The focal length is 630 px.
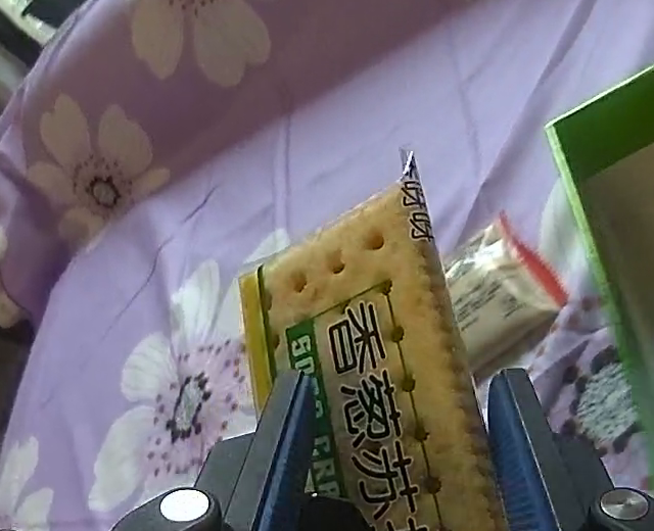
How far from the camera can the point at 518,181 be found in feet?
1.07

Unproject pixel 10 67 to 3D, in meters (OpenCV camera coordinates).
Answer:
(-0.782, -0.461, 1.346)

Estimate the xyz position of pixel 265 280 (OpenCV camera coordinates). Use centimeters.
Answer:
(-1.4, 0.4, 14.7)

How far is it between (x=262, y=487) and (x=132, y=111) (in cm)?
67.3

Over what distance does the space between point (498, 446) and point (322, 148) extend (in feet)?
1.34

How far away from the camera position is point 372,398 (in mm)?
118

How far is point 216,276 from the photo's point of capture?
493 millimetres

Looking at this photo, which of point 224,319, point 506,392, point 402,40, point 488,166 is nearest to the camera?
point 506,392

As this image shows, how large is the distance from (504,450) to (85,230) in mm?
791

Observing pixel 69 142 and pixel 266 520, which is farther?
pixel 69 142

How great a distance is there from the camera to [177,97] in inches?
26.07

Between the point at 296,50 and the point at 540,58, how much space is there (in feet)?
0.93

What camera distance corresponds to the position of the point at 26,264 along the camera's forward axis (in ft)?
2.56

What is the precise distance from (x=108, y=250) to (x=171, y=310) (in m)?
0.22

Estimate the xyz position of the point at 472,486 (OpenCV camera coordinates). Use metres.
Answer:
(0.024, 0.038, 0.101)

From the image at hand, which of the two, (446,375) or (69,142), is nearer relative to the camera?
(446,375)

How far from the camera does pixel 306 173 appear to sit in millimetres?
487

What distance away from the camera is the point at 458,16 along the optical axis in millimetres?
467

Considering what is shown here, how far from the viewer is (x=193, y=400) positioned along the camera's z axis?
0.42 metres

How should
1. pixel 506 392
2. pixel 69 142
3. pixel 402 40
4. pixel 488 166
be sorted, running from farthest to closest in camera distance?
pixel 69 142 → pixel 402 40 → pixel 488 166 → pixel 506 392

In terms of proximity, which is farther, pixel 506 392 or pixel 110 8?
pixel 110 8

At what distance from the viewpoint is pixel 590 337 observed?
24.8 centimetres

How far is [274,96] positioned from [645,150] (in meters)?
0.43
